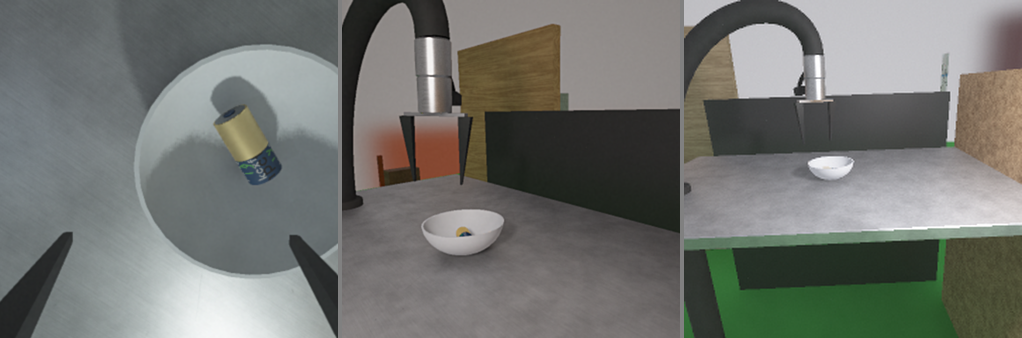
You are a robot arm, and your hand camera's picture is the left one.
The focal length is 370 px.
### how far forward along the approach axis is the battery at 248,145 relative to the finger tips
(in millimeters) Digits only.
91

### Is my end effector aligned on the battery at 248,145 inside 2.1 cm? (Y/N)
N.

